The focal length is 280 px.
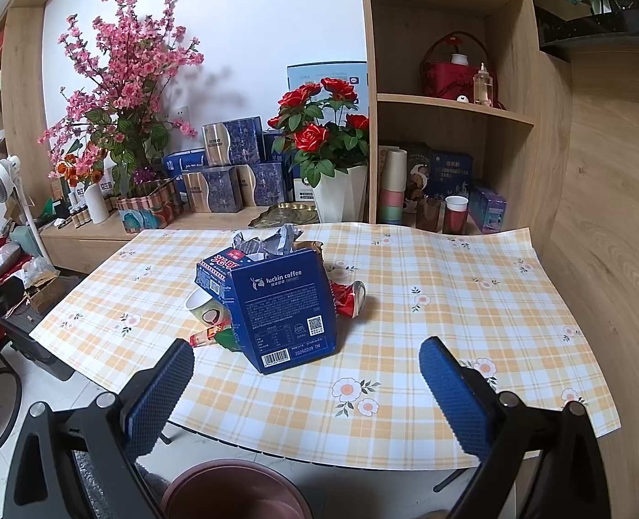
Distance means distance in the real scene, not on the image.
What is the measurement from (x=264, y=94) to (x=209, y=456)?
1251 mm

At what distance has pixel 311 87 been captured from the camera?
627 millimetres

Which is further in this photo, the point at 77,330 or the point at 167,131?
the point at 167,131

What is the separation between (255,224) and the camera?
87.3cm

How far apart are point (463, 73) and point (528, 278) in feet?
1.932

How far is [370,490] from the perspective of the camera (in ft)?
1.843

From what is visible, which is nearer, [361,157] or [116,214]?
[361,157]

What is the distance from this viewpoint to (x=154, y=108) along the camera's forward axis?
87.2 centimetres

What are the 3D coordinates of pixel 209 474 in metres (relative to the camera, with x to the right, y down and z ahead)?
(-0.193, 0.386, 0.365)

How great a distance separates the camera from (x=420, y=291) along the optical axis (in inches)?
20.09

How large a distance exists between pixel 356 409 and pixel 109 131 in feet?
4.305

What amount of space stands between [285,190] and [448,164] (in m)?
0.576

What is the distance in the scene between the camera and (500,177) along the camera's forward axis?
721 millimetres

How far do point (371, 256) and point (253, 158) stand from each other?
55.0 cm

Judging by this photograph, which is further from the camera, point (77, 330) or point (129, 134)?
point (129, 134)

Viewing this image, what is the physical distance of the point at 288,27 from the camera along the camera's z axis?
29.57 inches

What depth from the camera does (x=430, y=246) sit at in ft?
2.127

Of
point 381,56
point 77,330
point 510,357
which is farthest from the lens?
point 381,56

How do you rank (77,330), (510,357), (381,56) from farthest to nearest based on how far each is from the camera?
(381,56), (77,330), (510,357)

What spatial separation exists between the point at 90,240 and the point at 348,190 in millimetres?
1160

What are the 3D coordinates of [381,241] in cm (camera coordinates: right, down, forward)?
(15.3, -4.4, 67.9)

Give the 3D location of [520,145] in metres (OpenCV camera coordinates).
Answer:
(0.544, -0.306, 0.568)

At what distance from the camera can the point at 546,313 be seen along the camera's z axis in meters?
0.422
